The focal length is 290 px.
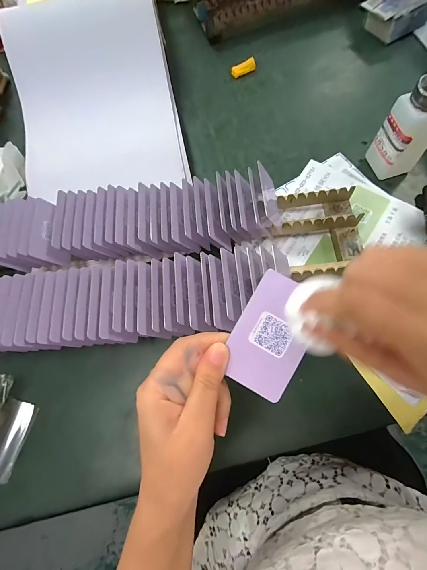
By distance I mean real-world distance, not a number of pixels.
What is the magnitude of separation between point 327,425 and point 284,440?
5.4cm

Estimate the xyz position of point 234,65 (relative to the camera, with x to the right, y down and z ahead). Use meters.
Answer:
(0.039, -0.411, 0.541)

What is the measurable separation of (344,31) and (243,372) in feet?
2.21

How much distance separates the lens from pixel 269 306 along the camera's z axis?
8.58 inches

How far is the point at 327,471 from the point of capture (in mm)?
384

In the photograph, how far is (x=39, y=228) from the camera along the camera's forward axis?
0.37 m

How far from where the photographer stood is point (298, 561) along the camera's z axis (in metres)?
0.21

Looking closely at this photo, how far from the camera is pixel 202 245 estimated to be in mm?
339

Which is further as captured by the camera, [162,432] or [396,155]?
[396,155]

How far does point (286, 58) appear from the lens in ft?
1.75

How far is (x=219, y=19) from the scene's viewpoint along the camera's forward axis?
0.53m

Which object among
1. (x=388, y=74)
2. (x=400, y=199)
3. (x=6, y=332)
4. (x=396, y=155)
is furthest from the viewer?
(x=388, y=74)

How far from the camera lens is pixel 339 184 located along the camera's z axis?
43.7 cm

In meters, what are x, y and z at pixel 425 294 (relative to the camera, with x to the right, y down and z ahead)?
(0.108, 0.005, 0.148)

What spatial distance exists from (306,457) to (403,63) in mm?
671

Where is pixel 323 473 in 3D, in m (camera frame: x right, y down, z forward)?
(0.145, 0.249, 0.383)

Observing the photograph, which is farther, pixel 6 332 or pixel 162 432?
pixel 6 332

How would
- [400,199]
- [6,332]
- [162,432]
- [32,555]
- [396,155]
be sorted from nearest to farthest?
[162,432]
[6,332]
[396,155]
[400,199]
[32,555]

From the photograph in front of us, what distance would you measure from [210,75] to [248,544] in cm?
72.9

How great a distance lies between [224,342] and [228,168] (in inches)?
13.36

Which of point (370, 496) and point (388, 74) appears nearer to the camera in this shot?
point (370, 496)

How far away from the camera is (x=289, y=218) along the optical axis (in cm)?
41.8

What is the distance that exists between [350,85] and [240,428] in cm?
57.3
